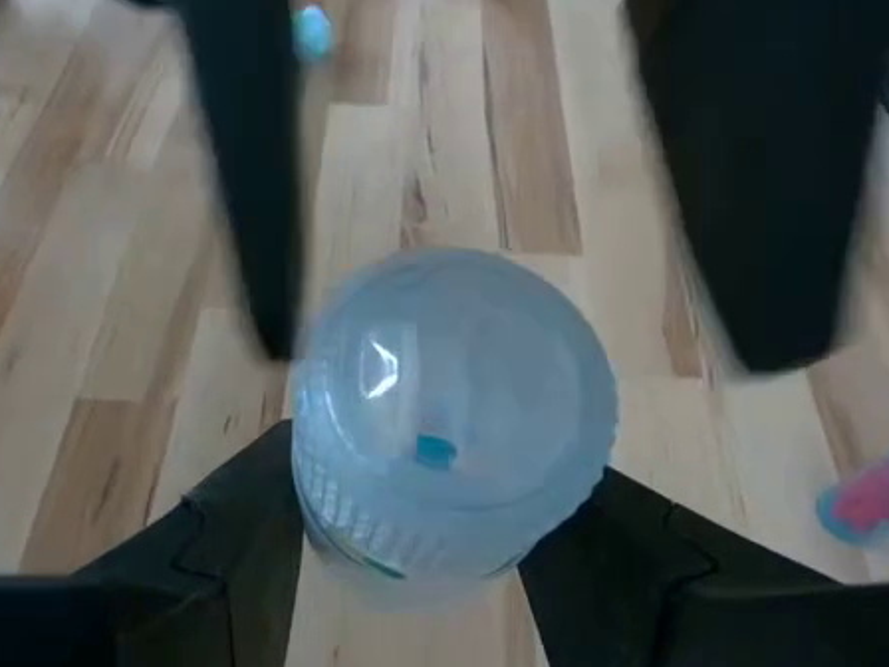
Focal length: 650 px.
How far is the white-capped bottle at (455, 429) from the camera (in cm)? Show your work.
Physical size: about 3.9 cm
Endpoints: (455, 249), (455, 578)
Size in the image = 578 - 249 = 329 px
Depth = focal length * physical size / size in the image = 650 * 3.9 / 329 = 7.7 cm
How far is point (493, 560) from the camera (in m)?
0.07
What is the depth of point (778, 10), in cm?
5.6
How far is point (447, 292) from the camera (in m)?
0.08
